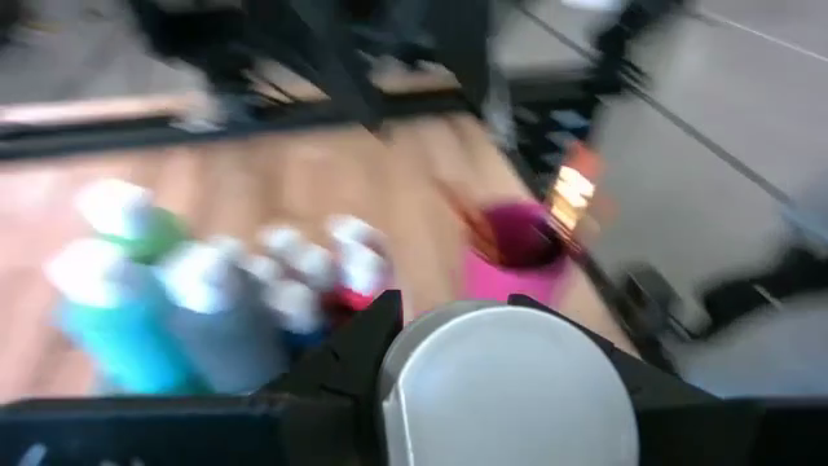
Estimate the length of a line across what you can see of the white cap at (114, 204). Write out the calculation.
True span ≈ 3.3 cm
Edges: (109, 233), (119, 180)
Apparent span = sqrt((119 - 109)^2 + (233 - 180)^2) = 54 px
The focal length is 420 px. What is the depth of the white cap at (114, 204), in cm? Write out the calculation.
Depth = focal length * true span / apparent span = 420 * 3.3 / 54 = 25.7 cm
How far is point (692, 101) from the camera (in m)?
2.54
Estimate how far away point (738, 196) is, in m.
1.89
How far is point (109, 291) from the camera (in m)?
0.21
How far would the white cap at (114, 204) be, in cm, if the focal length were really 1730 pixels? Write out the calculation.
Depth = focal length * true span / apparent span = 1730 * 3.3 / 54 = 105.7 cm
